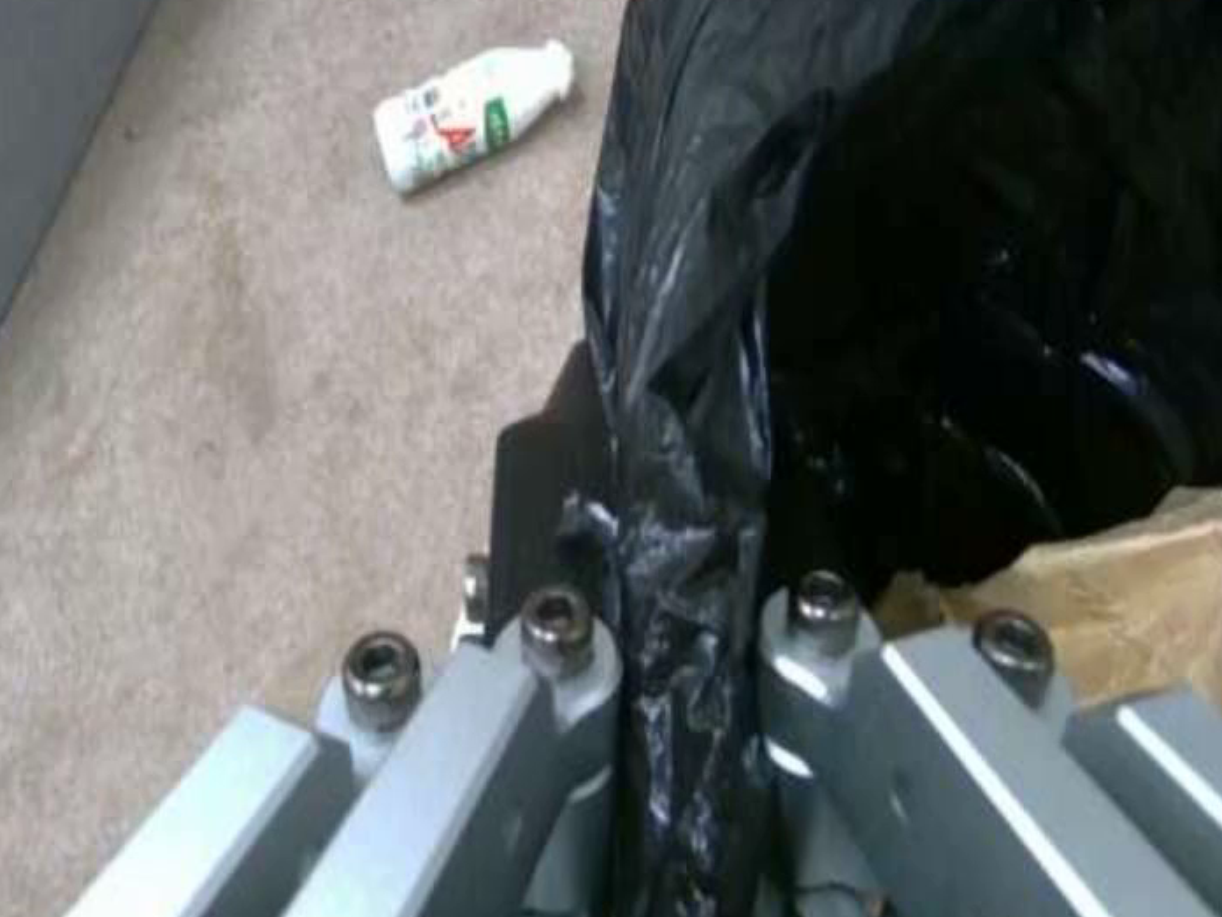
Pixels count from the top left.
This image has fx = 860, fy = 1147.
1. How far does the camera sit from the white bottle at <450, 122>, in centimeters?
60.0 centimeters.
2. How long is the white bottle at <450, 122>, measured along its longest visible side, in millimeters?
146 millimeters.
